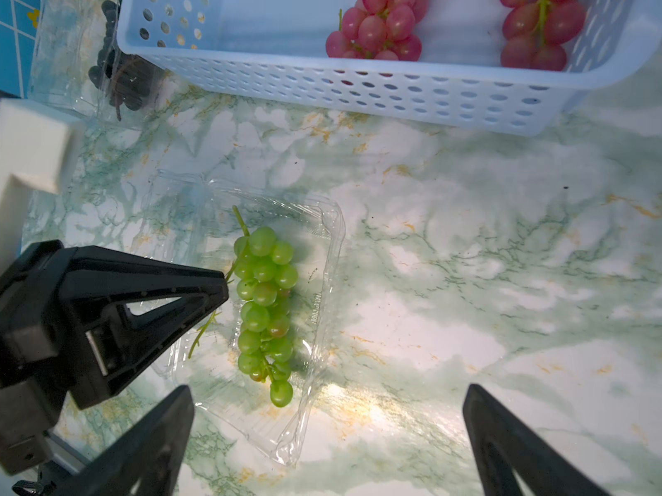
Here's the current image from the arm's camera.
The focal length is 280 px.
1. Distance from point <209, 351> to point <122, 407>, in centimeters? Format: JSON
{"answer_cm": 16.3}
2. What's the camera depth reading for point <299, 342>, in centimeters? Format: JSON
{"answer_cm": 24.7}
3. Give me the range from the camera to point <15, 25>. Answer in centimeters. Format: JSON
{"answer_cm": 45.7}
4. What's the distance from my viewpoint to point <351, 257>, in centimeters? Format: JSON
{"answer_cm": 23.1}
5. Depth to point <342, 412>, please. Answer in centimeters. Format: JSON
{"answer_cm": 23.2}
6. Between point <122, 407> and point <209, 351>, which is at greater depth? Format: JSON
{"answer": "point <122, 407>"}
